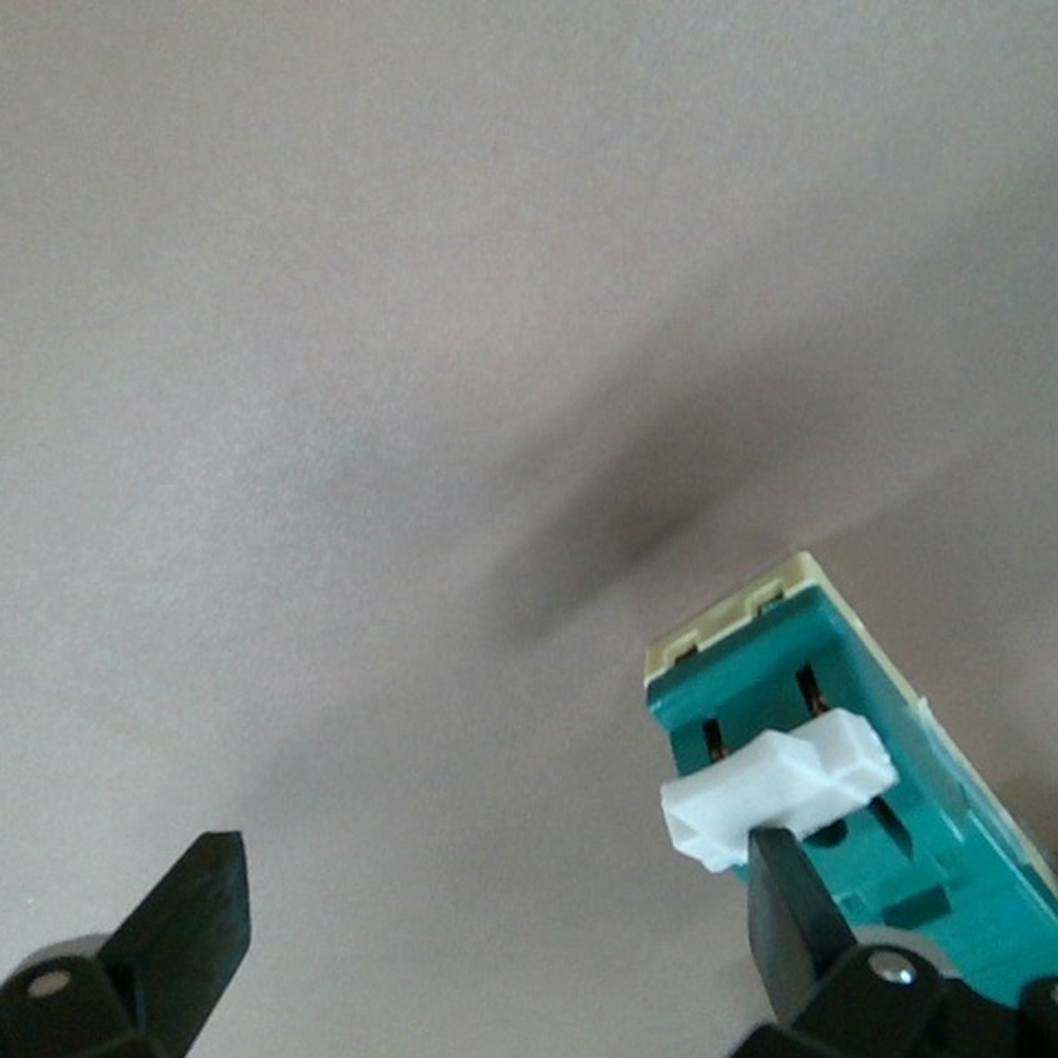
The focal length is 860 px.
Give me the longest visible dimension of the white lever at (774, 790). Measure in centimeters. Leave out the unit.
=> 4.2
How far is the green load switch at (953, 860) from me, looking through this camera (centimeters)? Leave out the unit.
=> 17.1
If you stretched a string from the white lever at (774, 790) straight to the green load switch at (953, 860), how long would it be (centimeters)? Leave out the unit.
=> 5.3
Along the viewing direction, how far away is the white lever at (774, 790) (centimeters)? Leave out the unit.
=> 14.8
